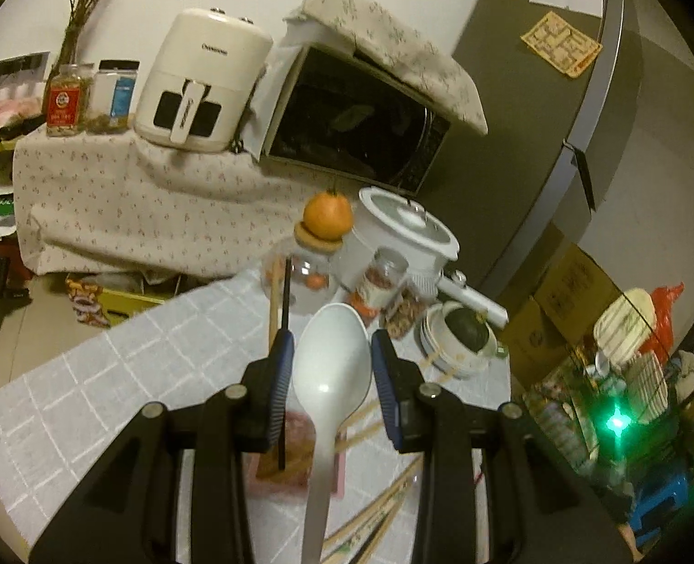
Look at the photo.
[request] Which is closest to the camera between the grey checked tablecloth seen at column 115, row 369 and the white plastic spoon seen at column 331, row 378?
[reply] white plastic spoon
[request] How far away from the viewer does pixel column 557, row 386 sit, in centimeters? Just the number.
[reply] 49.8
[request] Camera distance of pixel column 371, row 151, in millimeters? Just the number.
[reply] 591
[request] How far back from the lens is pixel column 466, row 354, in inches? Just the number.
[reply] 18.1
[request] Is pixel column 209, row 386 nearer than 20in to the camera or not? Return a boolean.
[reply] True
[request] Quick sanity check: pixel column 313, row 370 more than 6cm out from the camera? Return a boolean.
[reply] True
